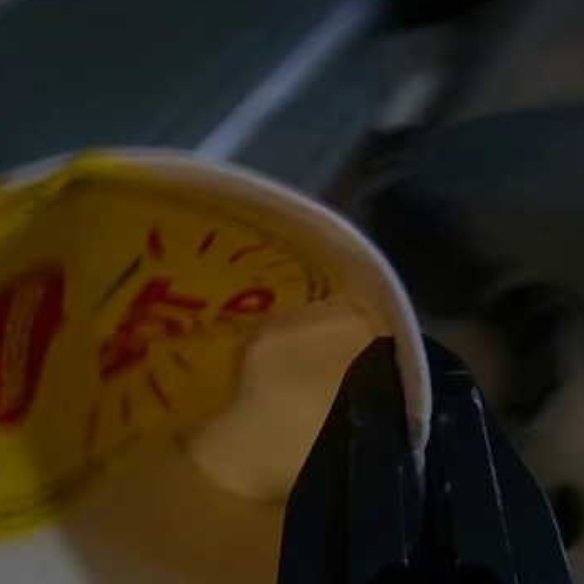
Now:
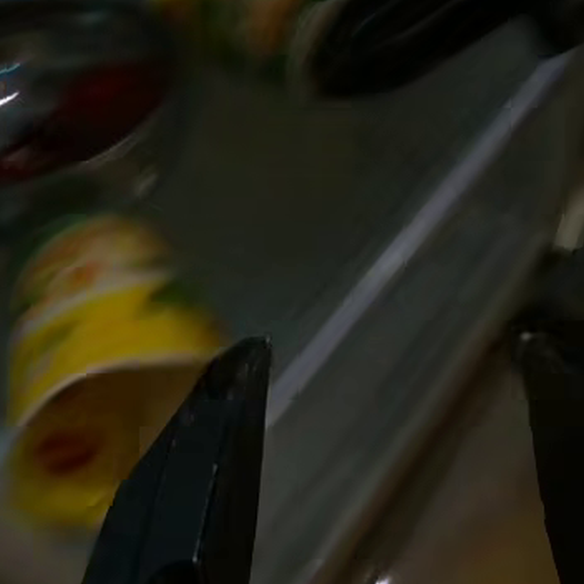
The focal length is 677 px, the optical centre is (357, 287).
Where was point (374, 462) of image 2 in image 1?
hidden
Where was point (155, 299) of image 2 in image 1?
moved
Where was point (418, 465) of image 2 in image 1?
hidden
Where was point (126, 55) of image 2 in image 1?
out of view
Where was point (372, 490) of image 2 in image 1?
hidden
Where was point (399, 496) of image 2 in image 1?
hidden
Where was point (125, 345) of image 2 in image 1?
moved
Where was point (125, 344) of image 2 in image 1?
moved
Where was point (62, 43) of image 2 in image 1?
out of view
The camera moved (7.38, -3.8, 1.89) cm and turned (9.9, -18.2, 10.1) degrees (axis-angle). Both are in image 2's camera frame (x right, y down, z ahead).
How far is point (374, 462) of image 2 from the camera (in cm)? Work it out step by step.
In image 1: hidden, so can't triangulate
Depth by eye ≈ 51.2 cm
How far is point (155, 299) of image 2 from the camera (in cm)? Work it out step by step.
In image 1: it moved, so can't triangulate
Depth by eye ≈ 23.2 cm
